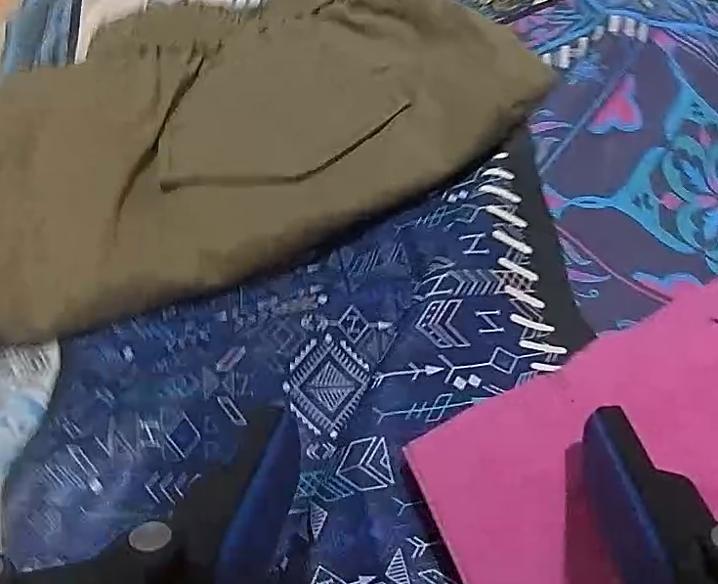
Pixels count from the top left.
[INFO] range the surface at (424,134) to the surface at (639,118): 96 mm
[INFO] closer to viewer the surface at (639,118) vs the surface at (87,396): the surface at (87,396)
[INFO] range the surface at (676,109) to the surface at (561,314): 129 mm
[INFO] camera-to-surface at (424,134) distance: 246 mm
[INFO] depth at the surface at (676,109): 239 mm
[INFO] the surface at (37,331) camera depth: 218 mm
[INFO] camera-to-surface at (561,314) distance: 193 mm
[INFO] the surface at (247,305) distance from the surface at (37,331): 89 mm
